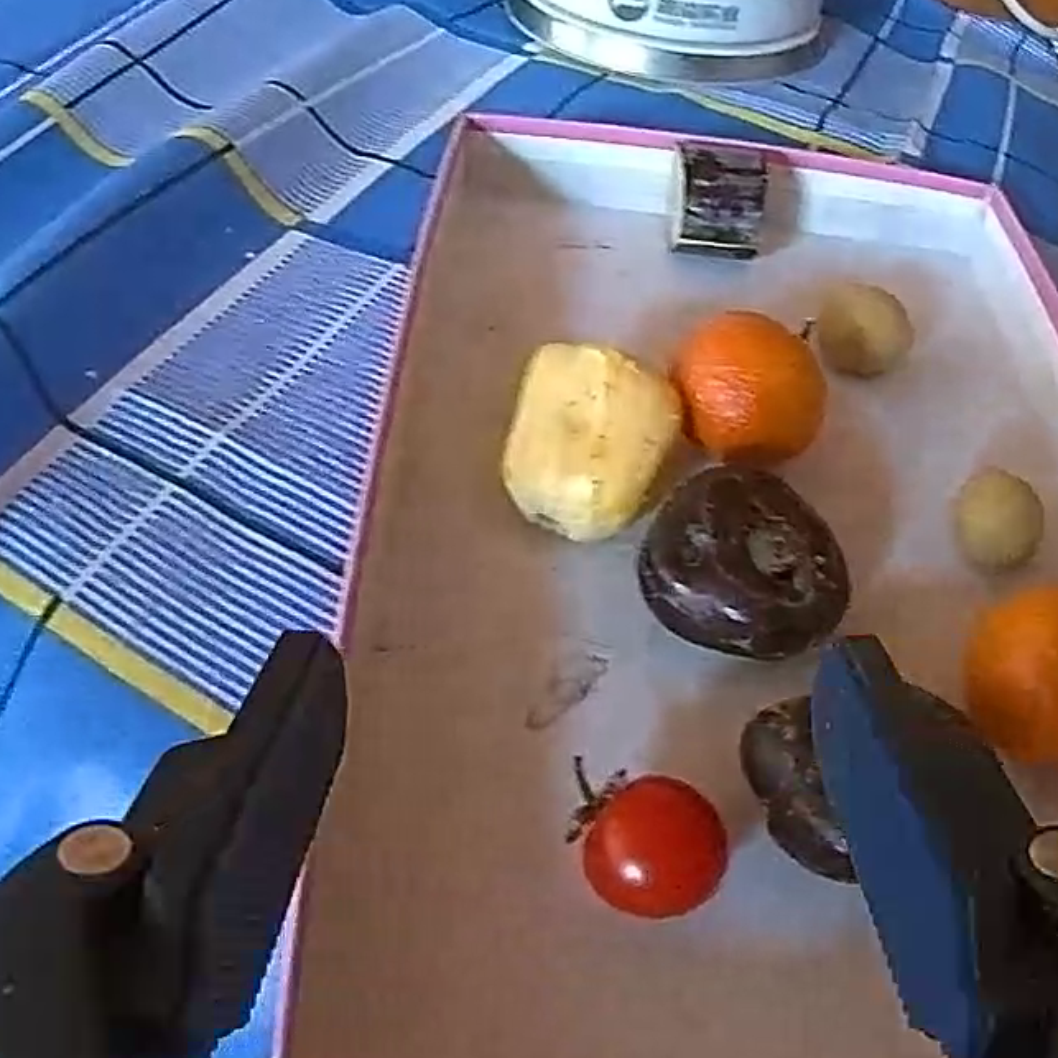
A person stands across from the camera looking straight at it. To that person, is the orange at (x=749, y=387) on the left or right side of the yellow chunk?

left

If the arm must stay on the far side of the orange at (x=749, y=387) from the yellow chunk, which side of the orange at (x=749, y=387) should it be on, left or right?

right

To fix the centring error on the dark purple fruit at (x=744, y=560), should the camera be rotated left or right?

right

Were the two exactly the same model, which would appear bigger in this gripper's view, the orange at (x=749, y=387) or the cherry tomato at (x=654, y=848)?

the cherry tomato

If the camera wanted to lean toward the dark purple fruit at (x=744, y=560), which way would it lean, right or left?

right

